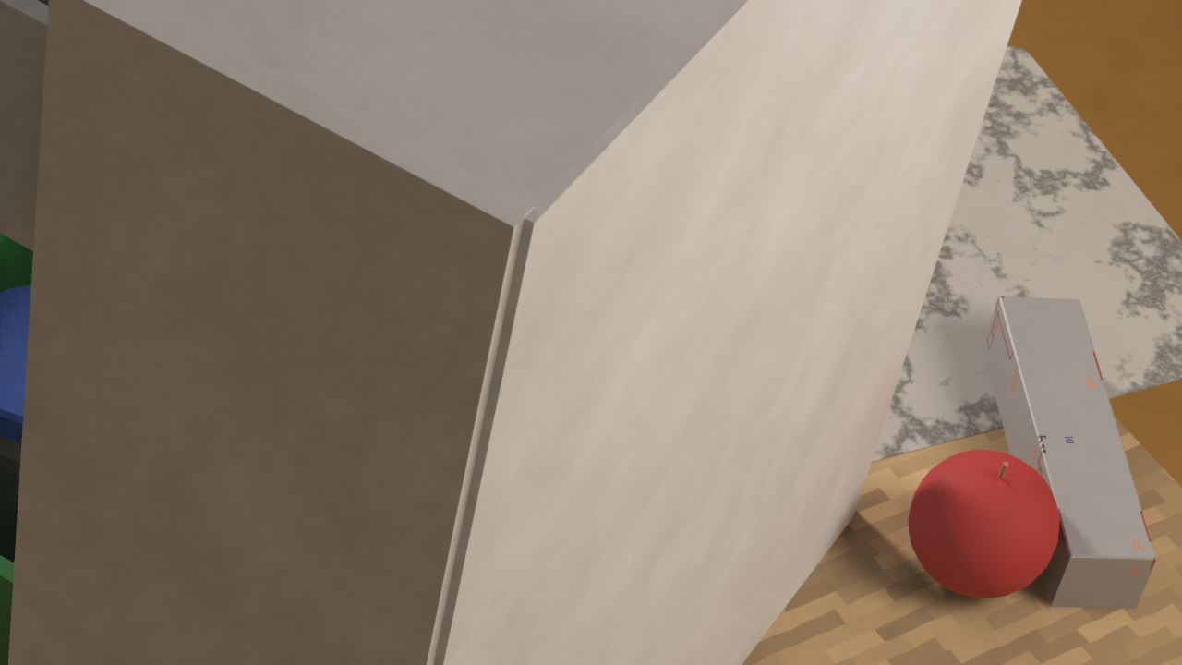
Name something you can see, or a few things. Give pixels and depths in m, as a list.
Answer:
- box (1070,449): 1.694 m

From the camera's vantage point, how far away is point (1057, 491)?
5.483 feet

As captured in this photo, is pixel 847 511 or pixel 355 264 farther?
pixel 847 511

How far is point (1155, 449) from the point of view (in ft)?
8.867

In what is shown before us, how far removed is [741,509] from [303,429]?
15.54 inches

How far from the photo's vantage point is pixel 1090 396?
5.655 ft

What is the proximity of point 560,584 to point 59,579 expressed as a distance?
0.594 feet

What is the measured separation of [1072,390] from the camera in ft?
5.660

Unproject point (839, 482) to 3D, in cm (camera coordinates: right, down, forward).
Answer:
(12.1, 7.3, 161.2)

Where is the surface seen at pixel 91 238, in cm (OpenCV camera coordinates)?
(-16.2, -3.0, 107.7)

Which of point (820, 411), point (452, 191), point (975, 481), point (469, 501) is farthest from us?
point (975, 481)

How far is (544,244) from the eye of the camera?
99.5cm

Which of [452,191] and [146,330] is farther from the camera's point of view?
[146,330]

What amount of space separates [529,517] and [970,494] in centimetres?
53.6

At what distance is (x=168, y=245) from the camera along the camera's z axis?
105.9 centimetres

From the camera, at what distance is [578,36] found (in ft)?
3.413

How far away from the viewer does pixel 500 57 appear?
1027mm

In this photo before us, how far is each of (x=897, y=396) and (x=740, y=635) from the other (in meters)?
0.236
